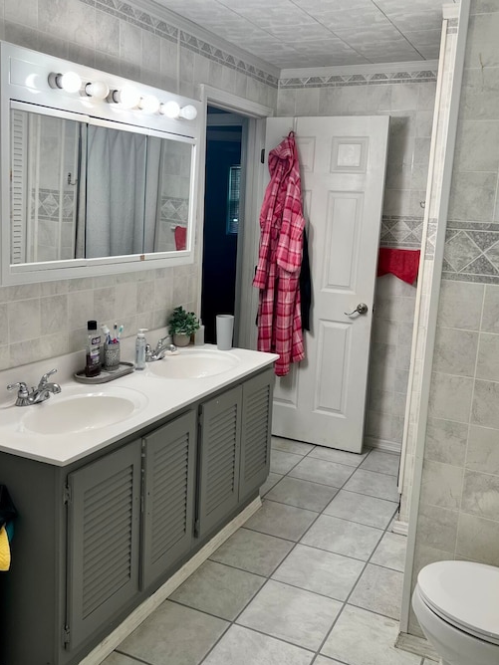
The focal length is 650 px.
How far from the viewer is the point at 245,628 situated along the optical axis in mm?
2408

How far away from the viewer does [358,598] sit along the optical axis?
2.63 meters

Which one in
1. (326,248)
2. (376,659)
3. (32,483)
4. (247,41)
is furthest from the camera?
(326,248)

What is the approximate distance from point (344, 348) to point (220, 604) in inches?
73.6

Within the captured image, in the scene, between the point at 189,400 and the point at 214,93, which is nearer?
the point at 189,400

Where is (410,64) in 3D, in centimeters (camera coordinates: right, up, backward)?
(94, 157, -375)

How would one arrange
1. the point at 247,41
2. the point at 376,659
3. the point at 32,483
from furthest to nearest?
the point at 247,41 > the point at 376,659 > the point at 32,483

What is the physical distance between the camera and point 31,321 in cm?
240

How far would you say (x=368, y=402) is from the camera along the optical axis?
421cm

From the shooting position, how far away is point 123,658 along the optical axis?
2.21 metres

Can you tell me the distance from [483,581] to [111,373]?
154 cm

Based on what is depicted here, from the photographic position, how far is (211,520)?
2.80 m

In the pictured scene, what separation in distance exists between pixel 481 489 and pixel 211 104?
93.1 inches

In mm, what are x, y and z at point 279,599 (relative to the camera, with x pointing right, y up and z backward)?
(117, -1049, -2595)

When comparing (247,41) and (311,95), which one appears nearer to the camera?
(247,41)

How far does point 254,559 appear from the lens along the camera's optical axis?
113 inches

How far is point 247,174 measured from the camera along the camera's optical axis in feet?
13.6

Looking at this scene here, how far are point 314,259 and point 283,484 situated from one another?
1365 mm

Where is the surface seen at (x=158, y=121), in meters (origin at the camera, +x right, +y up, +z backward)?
(-0.39, 0.91, -2.77)

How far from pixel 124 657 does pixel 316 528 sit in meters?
1.21

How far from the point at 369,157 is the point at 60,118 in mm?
2042

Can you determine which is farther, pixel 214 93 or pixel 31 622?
pixel 214 93

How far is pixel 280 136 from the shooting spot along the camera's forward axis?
396cm
